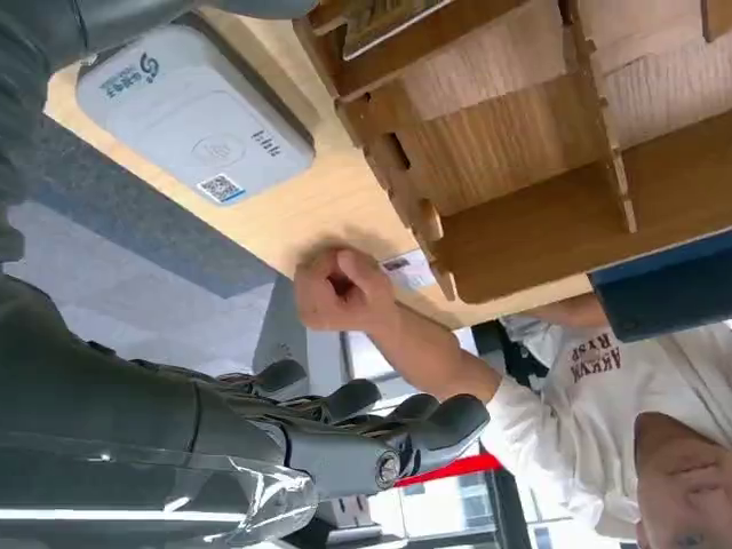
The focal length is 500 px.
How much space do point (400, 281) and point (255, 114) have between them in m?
0.33

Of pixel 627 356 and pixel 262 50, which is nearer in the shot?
pixel 262 50

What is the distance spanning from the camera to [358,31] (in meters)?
0.17

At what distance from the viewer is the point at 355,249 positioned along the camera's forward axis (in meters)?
0.49

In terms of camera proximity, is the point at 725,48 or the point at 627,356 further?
the point at 627,356

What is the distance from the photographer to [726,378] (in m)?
0.70

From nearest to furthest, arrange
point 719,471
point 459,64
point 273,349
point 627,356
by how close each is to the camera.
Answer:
point 459,64 < point 719,471 < point 627,356 < point 273,349

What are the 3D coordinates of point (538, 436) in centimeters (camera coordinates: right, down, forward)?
(27.8, 26.3, 80.1)

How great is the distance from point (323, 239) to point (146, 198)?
139.1 centimetres

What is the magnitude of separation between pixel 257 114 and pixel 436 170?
0.352ft

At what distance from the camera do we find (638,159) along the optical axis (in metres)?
0.27

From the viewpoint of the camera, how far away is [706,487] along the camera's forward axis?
0.60m

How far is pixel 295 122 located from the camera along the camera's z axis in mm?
314

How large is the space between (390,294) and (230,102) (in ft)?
0.93

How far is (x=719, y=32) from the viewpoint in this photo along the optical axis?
214 mm

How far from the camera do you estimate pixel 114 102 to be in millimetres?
261

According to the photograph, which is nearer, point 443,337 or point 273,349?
point 443,337

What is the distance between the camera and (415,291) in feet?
1.98

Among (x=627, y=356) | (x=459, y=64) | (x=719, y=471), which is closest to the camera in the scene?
(x=459, y=64)

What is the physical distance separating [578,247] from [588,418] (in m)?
0.65

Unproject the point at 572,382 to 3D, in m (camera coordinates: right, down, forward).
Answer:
(0.353, 0.185, 0.849)

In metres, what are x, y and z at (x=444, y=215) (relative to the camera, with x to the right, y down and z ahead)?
(0.048, -0.036, 0.308)

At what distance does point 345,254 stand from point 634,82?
0.27m
